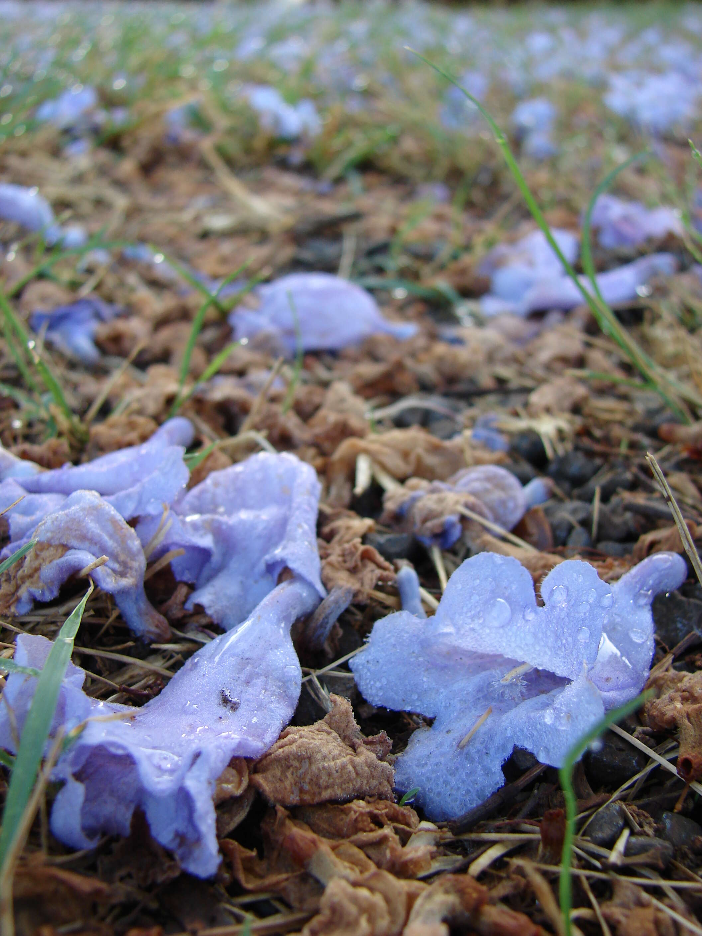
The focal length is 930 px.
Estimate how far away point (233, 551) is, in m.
0.135
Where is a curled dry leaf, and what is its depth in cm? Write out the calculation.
Location: (324, 763)
Endpoints: (251, 774), (389, 750)
Span in the image = √((389 - 251)² + (774 - 750)²) = 140 px
Physical span ≈ 1.7 cm
Distance from the camera = focal length · physical span / span in the image = 930 · 1.7 / 140 = 11.3 cm
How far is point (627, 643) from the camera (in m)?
0.120
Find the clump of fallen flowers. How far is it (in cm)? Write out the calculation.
Location: (510, 667)
Endpoints: (398, 757), (684, 569)
Span in the image = √((684 - 398)² + (757 - 569)²) = 342 px
Physical span ≈ 4.3 cm
Distance from the camera = focal length · physical span / span in the image = 930 · 4.3 / 342 = 11.7 cm
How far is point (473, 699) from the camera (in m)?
0.118
